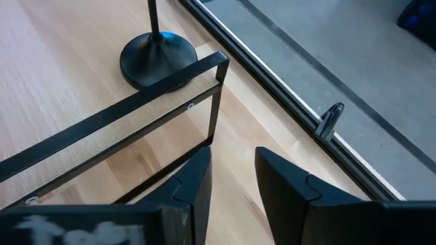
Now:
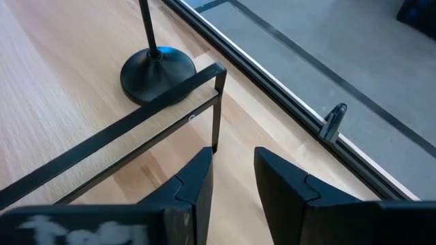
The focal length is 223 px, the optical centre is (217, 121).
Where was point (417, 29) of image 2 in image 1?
[416, 36]
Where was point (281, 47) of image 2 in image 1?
[282, 44]
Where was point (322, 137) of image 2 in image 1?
[318, 134]
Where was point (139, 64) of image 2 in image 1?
[141, 47]
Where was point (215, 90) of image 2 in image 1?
[216, 80]
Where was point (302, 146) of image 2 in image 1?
[297, 143]
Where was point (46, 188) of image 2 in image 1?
[39, 167]
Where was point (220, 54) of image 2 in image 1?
[221, 46]
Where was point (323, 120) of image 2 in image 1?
[319, 118]
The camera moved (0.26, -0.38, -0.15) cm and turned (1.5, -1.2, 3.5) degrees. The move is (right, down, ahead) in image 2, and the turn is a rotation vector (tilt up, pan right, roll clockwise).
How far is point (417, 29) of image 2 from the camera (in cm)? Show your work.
In image 1: (416, 36)
Lens distortion: small
Without the rotation = (416, 36) rotated by (-1.5, 1.2, -3.5) degrees = (417, 29)
Parallax in x = 417 - 417 = 0 px, too small to triangulate
Estimated depth: about 187.9 cm
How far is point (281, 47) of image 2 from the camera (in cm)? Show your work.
In image 1: (282, 44)
Lens distortion: small
Without the rotation = (282, 44) rotated by (-1.5, 1.2, -3.5) degrees = (282, 46)
Parallax in x = 282 - 281 = 1 px, too small to triangulate
Estimated depth: about 168.3 cm
